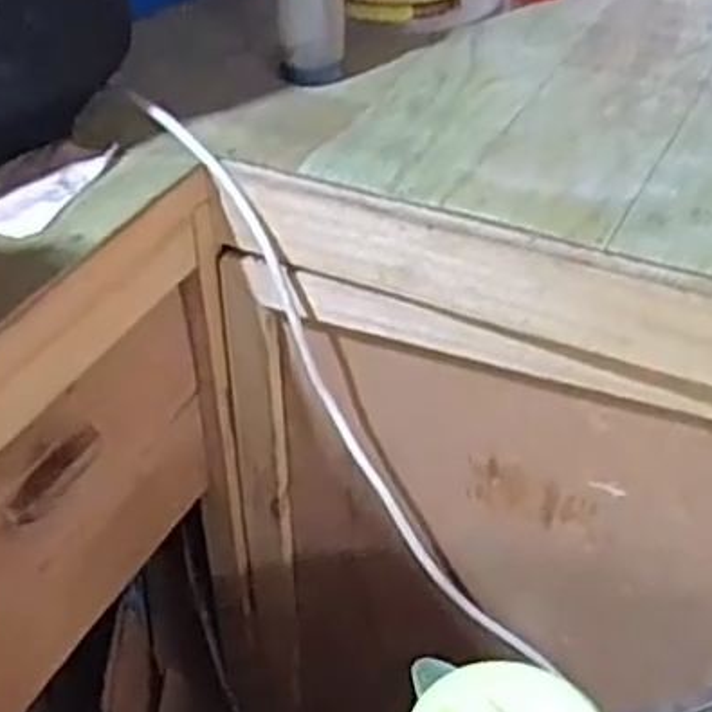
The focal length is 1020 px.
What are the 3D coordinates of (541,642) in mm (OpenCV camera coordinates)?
(174, 271, 980)

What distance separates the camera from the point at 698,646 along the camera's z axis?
893 mm

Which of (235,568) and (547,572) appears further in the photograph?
(235,568)

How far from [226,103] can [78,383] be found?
13.25 inches

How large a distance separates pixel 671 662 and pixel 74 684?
1.823 ft

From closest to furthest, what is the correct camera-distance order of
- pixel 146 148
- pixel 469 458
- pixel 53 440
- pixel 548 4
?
pixel 53 440
pixel 146 148
pixel 469 458
pixel 548 4

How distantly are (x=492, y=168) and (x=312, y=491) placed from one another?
1.247 ft

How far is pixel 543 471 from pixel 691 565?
137mm

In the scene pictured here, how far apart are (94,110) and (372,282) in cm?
29.7

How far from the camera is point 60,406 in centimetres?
74.6

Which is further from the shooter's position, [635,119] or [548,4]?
[548,4]

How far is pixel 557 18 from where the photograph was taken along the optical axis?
1.006 meters

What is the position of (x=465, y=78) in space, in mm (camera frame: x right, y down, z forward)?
(97, -246, 920)

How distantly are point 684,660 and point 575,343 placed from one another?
1.098ft

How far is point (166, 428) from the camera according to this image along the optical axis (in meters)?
0.944

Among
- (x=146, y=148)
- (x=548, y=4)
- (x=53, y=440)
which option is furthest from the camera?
(x=548, y=4)

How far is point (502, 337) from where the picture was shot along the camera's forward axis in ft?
2.616

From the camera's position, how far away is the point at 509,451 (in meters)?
0.881

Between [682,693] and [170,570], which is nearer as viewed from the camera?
[682,693]

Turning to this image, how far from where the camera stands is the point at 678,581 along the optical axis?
2.845ft

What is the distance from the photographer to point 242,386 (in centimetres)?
94.6

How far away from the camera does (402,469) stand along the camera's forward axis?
942 millimetres

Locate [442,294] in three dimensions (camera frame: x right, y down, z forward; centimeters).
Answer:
(6.5, -4.7, 78.9)
